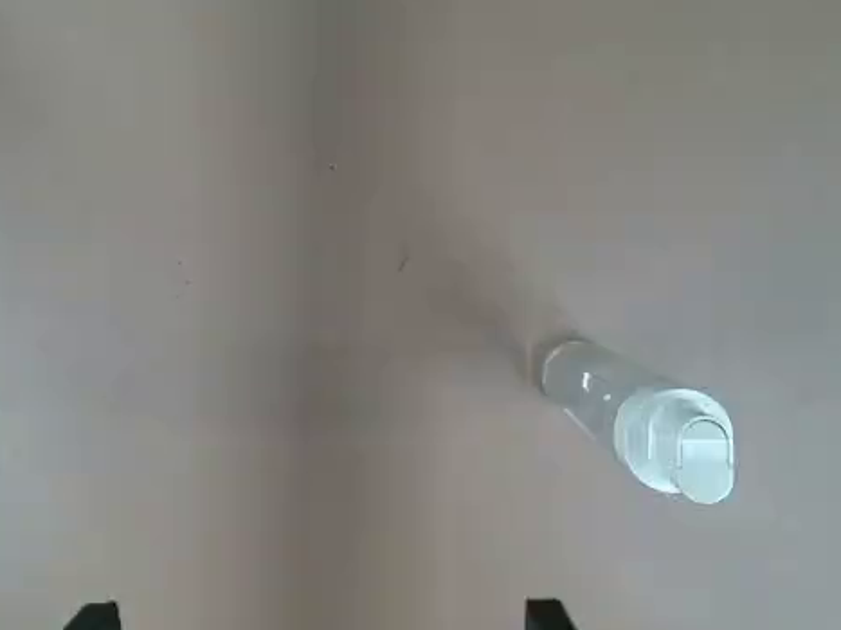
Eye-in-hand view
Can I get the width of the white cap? 6.4 cm
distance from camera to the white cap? 36.7 cm
